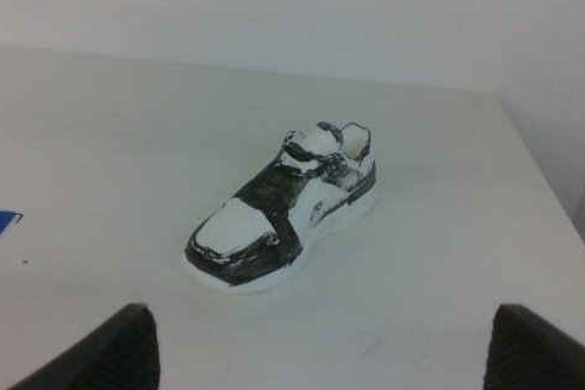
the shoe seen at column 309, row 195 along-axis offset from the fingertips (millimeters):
225
